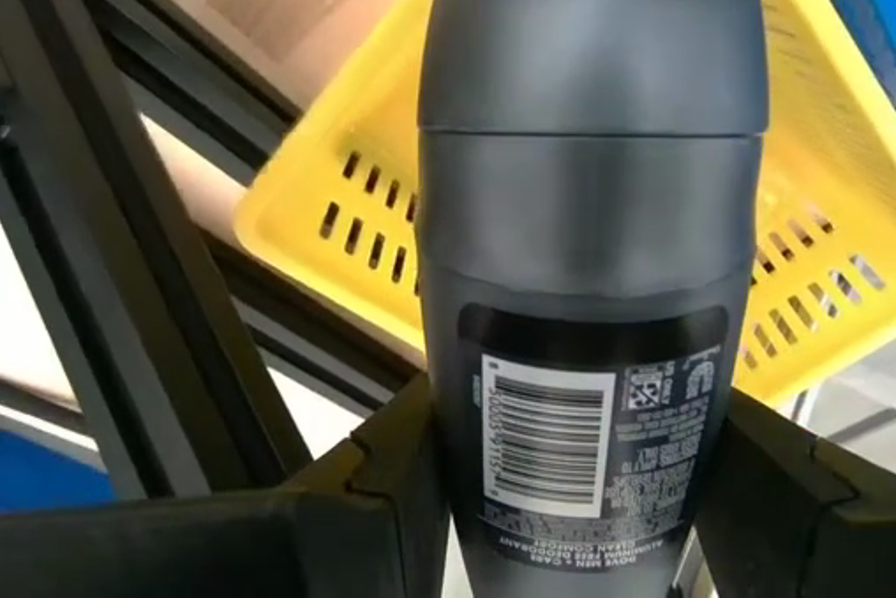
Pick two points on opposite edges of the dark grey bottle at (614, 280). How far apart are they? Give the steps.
Real size ≈ 4.3 cm
Opposite edges: (422, 280), (750, 280)
Size in pixels = 750 − 422 = 328 px
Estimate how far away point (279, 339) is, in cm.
21.0
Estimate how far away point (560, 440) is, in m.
0.07
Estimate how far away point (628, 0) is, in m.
0.06
